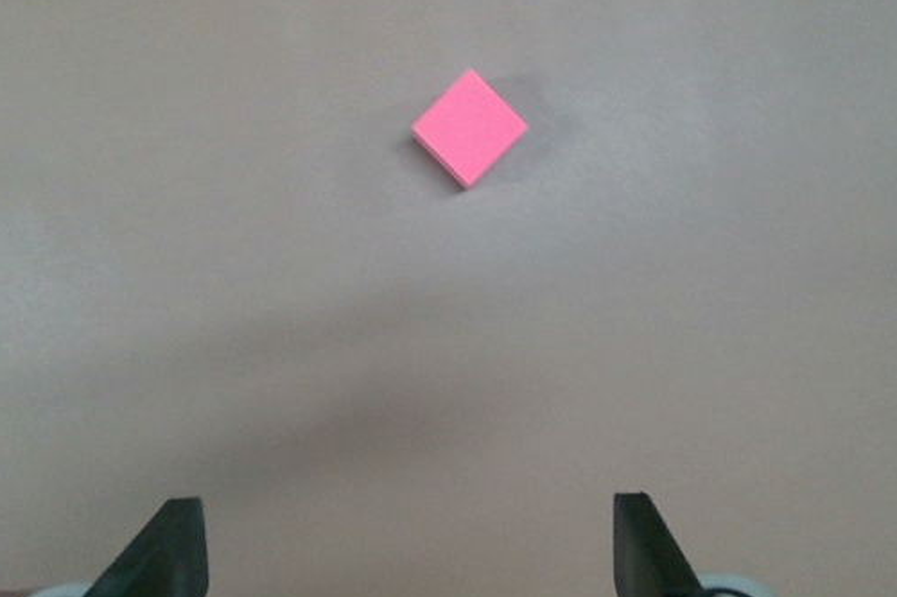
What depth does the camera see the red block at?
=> 495 mm or so.
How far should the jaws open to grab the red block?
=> Best guess: 64 mm.
